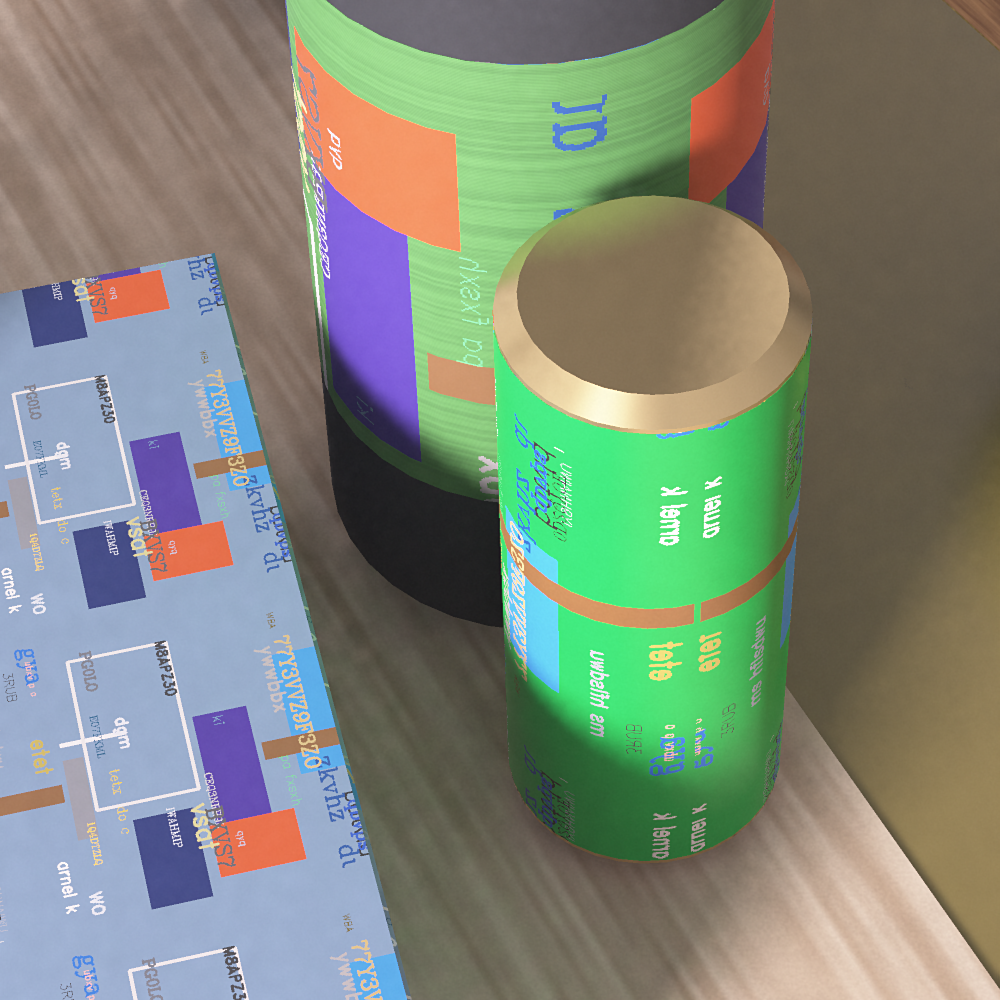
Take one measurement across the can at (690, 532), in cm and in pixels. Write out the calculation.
True span ≈ 5.2 cm
Endpoints: (500, 518), (795, 540)
Span in pixels = sqrt((795 - 500)^2 + (540 - 518)^2) = 296 px
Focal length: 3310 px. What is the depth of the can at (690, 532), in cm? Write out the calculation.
Distance = focal length * true span / span in pixels = 3310 * 5.2 / 296 = 58.1 cm
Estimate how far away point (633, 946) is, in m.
0.622
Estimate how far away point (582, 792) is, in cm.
61.6
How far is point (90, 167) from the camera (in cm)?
75.8
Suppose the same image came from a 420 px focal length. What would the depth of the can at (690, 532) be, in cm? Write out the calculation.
Distance = focal length * true span / span in pixels = 420 * 5.2 / 296 = 7.4 cm
